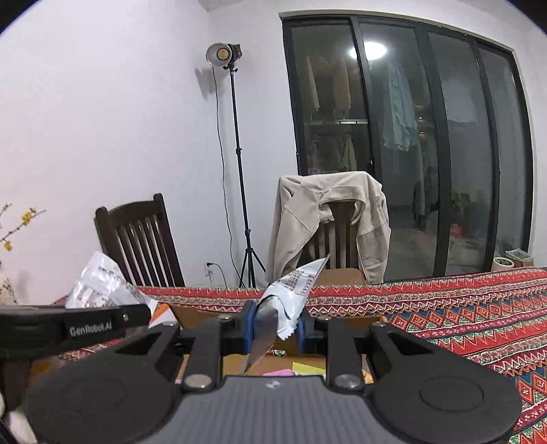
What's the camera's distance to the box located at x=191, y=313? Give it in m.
0.37
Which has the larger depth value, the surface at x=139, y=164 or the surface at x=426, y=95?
surface at x=426, y=95
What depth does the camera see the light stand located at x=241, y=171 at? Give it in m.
1.65
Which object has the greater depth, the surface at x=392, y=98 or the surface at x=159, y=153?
surface at x=392, y=98
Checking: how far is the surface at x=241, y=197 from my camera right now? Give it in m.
1.71
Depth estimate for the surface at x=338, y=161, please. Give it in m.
1.86
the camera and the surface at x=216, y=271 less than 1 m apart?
No
